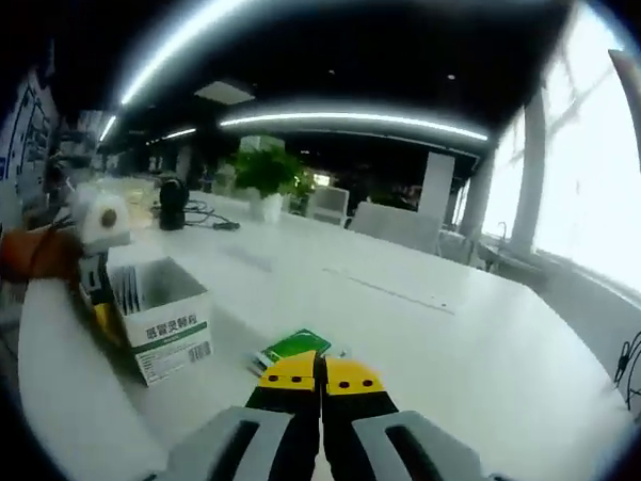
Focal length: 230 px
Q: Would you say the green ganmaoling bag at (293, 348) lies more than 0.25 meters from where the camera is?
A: no
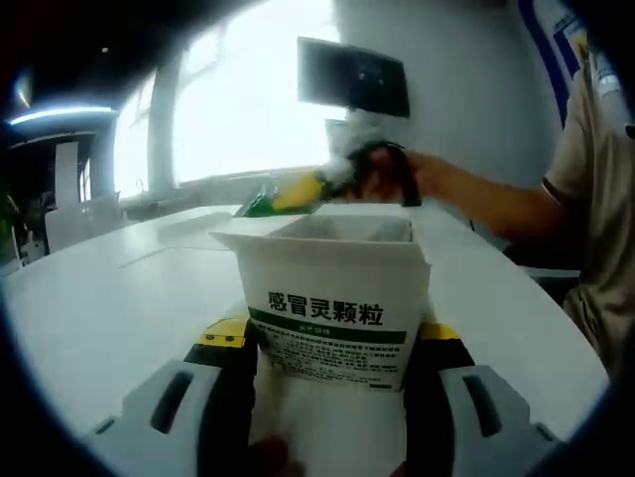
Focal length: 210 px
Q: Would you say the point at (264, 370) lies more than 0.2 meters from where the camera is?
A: no
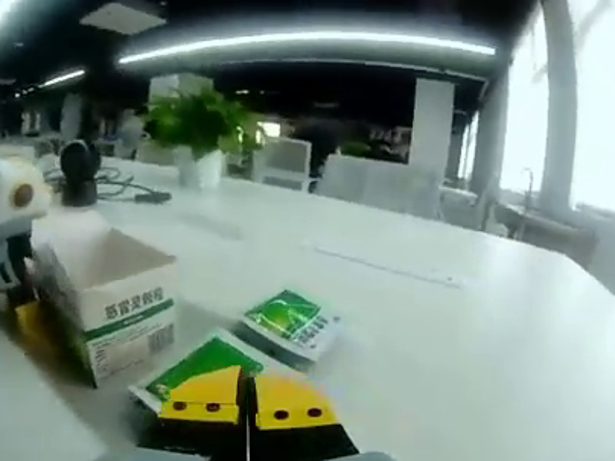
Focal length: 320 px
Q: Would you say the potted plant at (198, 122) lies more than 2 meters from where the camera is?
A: no
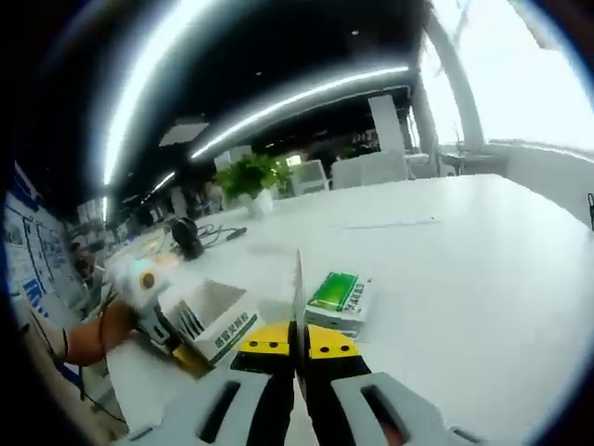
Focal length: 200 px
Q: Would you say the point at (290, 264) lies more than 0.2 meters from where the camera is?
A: yes
